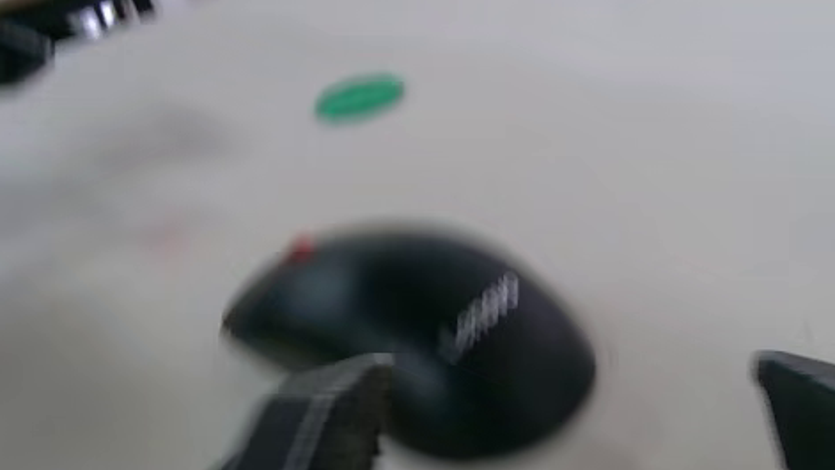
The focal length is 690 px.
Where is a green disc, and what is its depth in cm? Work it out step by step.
Position in the image: (353, 98)
Edges: (316, 106), (403, 89)
Span in pixels = sqrt((403 - 316)^2 + (106 - 89)^2) = 89 px
True span ≈ 5.0 cm
Depth = focal length * true span / span in pixels = 690 * 5.0 / 89 = 38.8 cm
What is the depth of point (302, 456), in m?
0.068
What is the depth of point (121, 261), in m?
0.288
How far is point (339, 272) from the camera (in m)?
0.185
